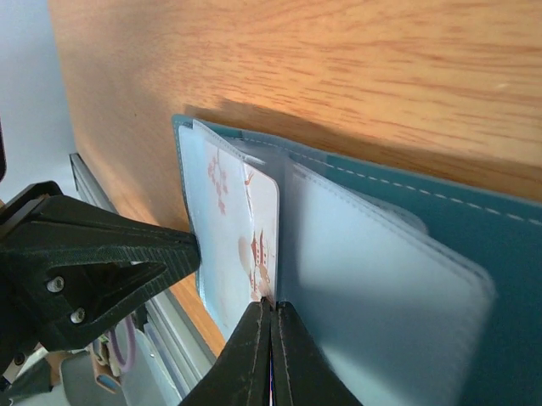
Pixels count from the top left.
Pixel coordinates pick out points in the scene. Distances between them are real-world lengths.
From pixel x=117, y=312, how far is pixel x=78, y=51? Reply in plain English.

A string stretched from pixel x=117, y=312 to pixel x=78, y=51 would measure 30.9 centimetres.

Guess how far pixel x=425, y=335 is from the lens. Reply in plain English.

As far as I can tell, pixel x=425, y=335 is 7.3 centimetres from the camera.

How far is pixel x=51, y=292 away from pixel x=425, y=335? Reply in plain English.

A straight line from pixel x=51, y=292 to pixel x=425, y=335 would be 15.2 centimetres long.

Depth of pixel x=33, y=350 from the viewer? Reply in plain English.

The estimated depth of pixel x=33, y=350 from the camera is 15.9 centimetres.

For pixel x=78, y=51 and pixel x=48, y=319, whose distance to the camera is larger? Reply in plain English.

Measured from the camera, the farther of pixel x=78, y=51 and pixel x=48, y=319 is pixel x=78, y=51.

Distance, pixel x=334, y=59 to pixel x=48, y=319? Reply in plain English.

Pixel x=48, y=319 lies at a distance from pixel x=334, y=59 of about 16.4 centimetres.

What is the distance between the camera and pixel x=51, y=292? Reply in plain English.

The camera sees pixel x=51, y=292 at a depth of 14.7 centimetres.

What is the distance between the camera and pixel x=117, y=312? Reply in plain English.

From the lens, pixel x=117, y=312 is about 16.0 centimetres away.

